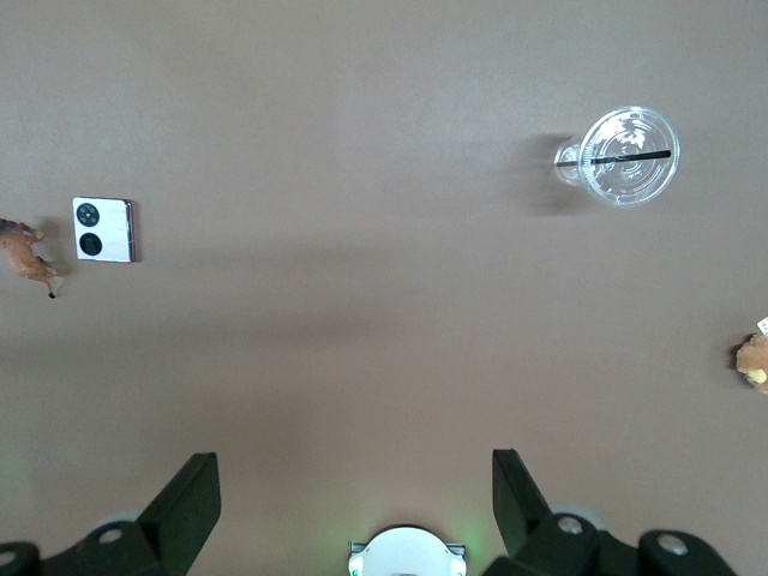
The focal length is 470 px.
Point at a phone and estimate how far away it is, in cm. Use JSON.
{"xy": [102, 219], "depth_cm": 62.2}
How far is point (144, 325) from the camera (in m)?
0.672
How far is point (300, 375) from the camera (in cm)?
67.9
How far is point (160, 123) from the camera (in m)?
0.604
